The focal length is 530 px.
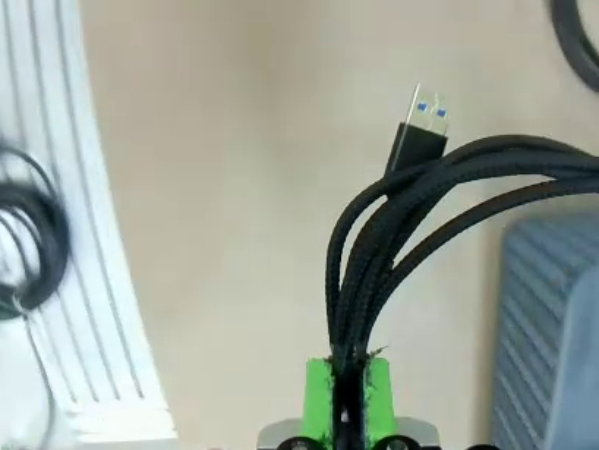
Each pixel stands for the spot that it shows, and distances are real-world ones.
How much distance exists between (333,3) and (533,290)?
0.228 m

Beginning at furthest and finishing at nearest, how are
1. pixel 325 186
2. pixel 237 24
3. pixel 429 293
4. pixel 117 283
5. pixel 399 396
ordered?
pixel 117 283 → pixel 399 396 → pixel 429 293 → pixel 325 186 → pixel 237 24

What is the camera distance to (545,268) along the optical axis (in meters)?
0.296

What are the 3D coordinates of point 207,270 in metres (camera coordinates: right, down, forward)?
(-0.067, 0.033, 0.381)

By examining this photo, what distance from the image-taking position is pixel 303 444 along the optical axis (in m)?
0.104

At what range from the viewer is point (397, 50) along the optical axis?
0.339 metres

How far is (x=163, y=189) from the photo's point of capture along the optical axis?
363 mm

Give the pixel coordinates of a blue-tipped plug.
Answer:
(416,126)

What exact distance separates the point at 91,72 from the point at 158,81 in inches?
1.99

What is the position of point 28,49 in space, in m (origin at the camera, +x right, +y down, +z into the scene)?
(-0.269, -0.173, 0.458)

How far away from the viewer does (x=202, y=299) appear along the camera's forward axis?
388 millimetres

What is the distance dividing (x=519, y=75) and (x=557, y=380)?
0.210m

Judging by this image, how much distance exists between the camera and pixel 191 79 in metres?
0.343

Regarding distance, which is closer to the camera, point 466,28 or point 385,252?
point 385,252

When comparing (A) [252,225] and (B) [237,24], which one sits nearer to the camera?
(B) [237,24]

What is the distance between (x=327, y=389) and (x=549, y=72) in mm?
313

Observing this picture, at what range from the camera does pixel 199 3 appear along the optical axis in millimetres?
328

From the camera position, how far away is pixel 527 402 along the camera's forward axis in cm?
32.4
